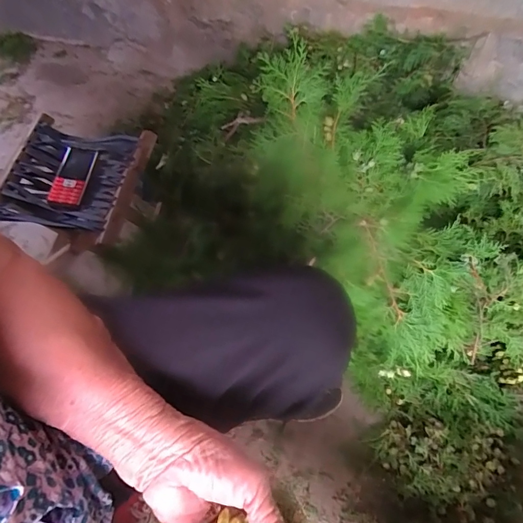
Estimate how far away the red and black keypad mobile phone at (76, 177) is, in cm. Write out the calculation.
Edge pixels: (83, 148), (61, 207)
Physical size across the line of sight: about 11.0 cm
Apparent size = sqrt((83 - 61)^2 + (207 - 148)^2) = 63 px
Focal length: about 390 px
Distance = focal length * physical size / apparent size = 390 * 11.0 / 63 = 68.1 cm
